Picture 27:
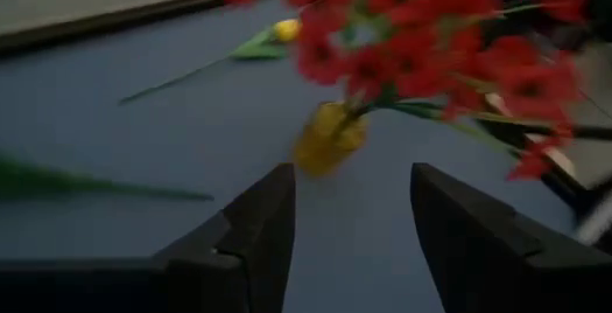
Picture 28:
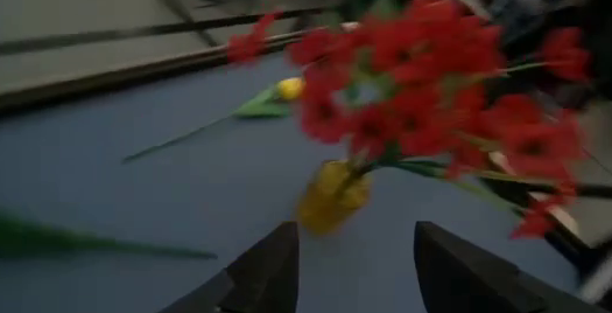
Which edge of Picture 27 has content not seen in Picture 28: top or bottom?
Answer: Bottom
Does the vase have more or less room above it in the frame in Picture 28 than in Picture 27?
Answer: More
